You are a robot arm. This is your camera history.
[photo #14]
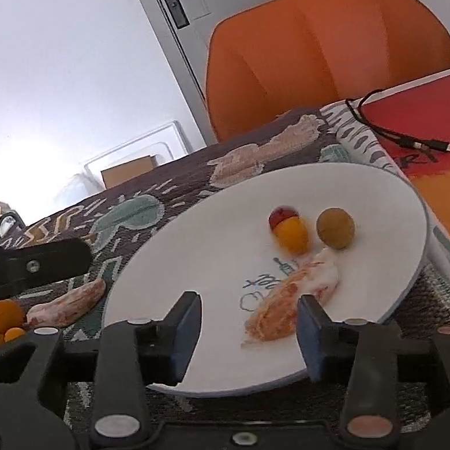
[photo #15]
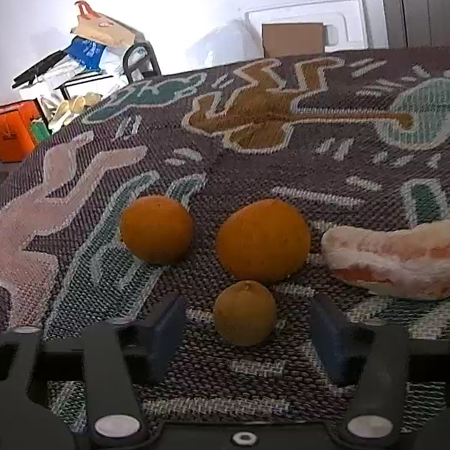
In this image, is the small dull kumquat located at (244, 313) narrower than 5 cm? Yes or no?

yes

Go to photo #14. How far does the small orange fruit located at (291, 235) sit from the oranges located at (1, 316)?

My estimate is 27.2 cm.

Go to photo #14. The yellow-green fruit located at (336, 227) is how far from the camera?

It's about 26.7 cm away.

